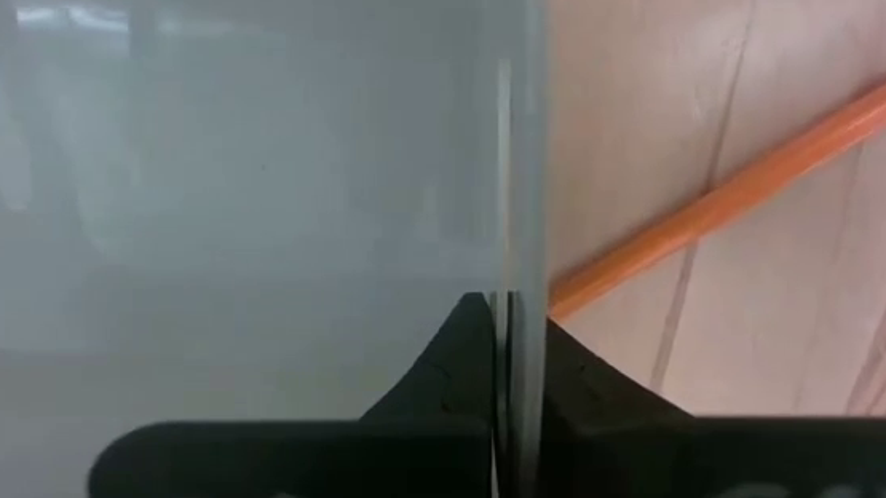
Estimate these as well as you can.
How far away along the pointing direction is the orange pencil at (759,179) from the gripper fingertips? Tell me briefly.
1.6cm in the pointing direction.
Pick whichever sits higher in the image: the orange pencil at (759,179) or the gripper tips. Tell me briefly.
The orange pencil at (759,179) is higher in the image.
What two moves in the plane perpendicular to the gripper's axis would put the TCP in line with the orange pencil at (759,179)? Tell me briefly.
The gripper should go 6.1cm to the right and 2.4cm up.
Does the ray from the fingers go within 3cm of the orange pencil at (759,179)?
no
